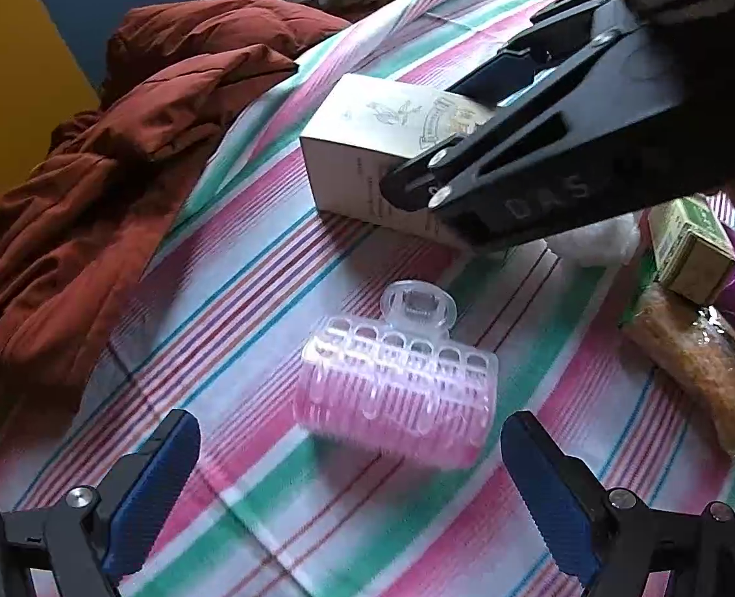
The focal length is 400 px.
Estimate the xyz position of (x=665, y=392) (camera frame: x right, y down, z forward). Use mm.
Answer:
(139, 43, 143)

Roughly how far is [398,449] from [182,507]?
0.092 meters

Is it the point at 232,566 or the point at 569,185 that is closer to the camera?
the point at 569,185

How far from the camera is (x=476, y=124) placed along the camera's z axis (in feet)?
0.500

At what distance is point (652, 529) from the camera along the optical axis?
5.6 centimetres

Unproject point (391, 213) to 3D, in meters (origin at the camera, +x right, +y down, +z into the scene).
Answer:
(0.011, -0.038, 0.179)

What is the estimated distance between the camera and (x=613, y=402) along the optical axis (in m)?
0.145

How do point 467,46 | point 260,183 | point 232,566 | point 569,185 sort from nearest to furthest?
point 569,185
point 232,566
point 260,183
point 467,46

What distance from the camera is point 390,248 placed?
0.185 meters

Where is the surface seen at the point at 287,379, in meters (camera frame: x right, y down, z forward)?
(-0.032, 0.033, 0.157)

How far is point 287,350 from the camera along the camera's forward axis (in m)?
0.163

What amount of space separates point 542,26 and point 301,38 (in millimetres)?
326

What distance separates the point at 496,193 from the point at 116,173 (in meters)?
0.194

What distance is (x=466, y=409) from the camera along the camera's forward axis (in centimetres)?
12.0

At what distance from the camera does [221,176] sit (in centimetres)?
20.2

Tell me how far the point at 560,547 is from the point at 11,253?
0.239 m

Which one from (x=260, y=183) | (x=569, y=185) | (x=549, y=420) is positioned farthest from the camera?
(x=260, y=183)

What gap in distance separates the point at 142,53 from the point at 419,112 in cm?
37.3

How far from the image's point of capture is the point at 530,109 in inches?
3.44

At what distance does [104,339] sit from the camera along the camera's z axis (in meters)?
0.147

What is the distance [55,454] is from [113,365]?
0.193 ft

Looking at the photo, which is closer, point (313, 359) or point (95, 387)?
point (313, 359)
